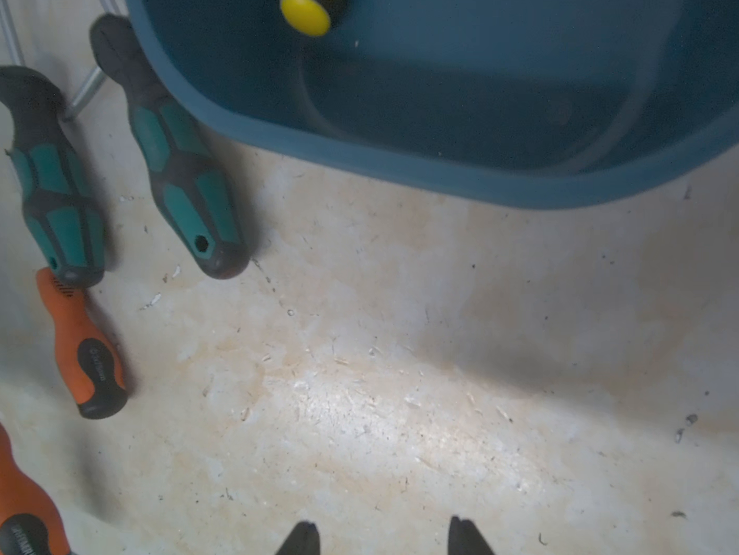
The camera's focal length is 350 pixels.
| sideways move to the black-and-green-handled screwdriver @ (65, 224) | left: 15.7 centimetres |
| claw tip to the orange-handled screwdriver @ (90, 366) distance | 18.7 centimetres |
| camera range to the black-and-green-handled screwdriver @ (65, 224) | 17.1 centimetres |
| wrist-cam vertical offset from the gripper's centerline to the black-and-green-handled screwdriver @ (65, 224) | up: 5.3 centimetres |
